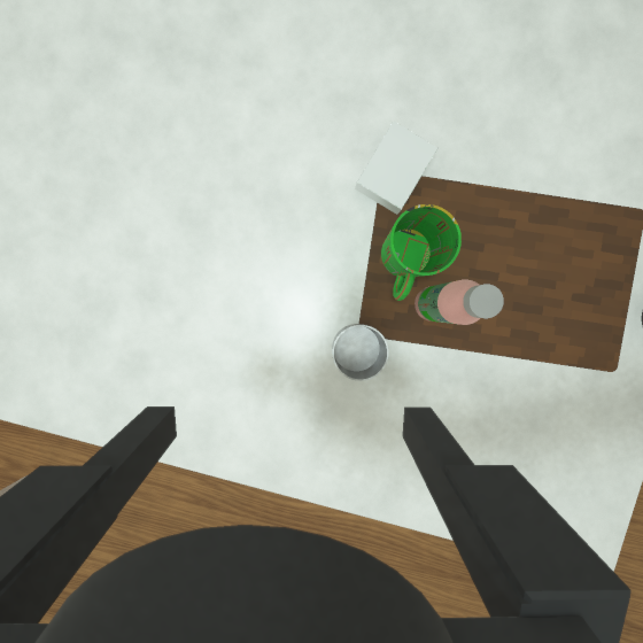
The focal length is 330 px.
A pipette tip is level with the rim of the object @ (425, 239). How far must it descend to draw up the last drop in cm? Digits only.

7.6

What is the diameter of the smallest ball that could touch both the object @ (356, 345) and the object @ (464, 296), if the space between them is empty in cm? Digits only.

5.9

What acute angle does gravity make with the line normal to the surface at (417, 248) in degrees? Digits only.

0

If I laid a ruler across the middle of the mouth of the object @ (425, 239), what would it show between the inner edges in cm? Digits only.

6.8

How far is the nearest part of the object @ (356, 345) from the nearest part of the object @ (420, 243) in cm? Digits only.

4.2

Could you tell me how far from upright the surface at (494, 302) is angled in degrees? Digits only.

90

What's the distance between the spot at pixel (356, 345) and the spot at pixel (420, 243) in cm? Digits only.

15.2

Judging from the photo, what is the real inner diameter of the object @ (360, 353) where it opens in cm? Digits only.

6.2

